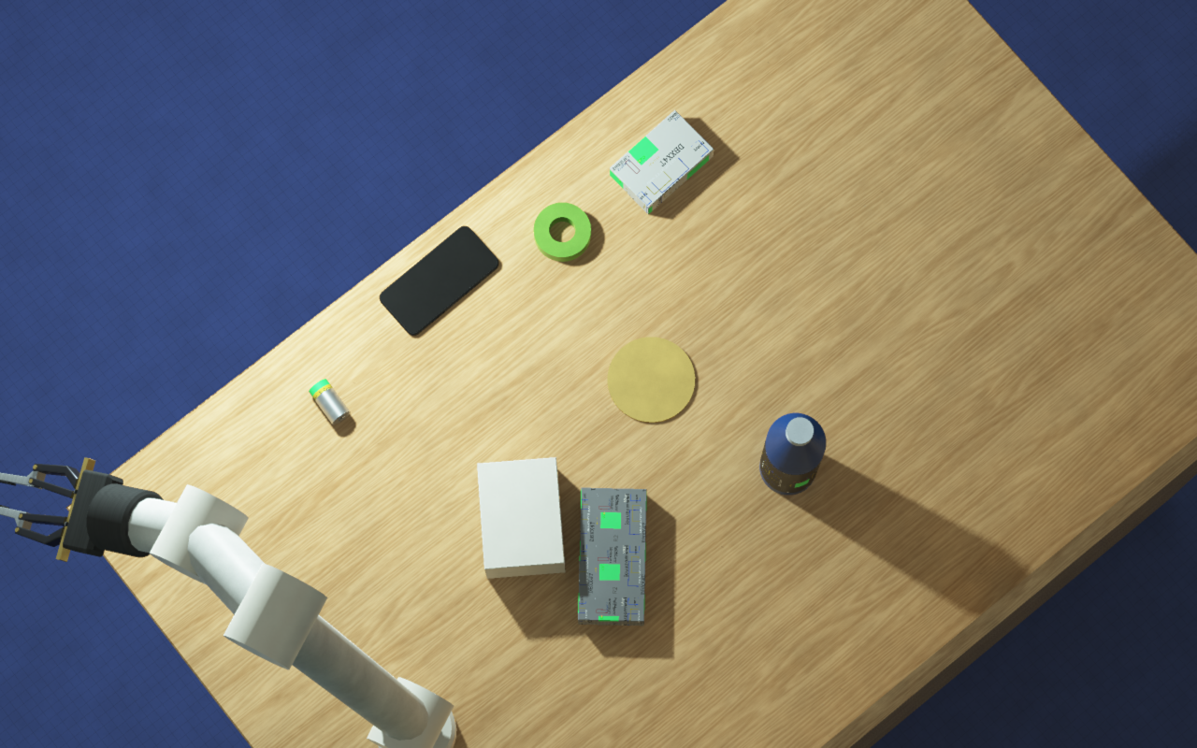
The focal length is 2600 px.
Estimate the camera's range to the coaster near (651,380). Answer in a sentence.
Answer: In this image, the depth of the coaster near (651,380) is roughly 10.2 ft.
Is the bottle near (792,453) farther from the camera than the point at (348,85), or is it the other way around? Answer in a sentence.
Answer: Given the bottle near (792,453) and the point at (348,85), the farther one from the lens is the point at (348,85).
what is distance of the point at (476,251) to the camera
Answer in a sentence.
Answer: The depth of the point at (476,251) is 10.3 ft.
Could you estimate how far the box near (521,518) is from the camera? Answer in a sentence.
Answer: The estimated depth of the box near (521,518) from the camera is 9.8 ft.
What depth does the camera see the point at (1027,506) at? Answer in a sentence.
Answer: The camera is separated from the point at (1027,506) by 10.1 ft.
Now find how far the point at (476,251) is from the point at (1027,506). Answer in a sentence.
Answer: In the real scene, the point at (1027,506) and the point at (476,251) are separated by 2.4 ft, point to point.
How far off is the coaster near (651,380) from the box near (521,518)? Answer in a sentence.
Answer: The real-world distance between the box near (521,518) and the coaster near (651,380) is approximately 0.8 ft.
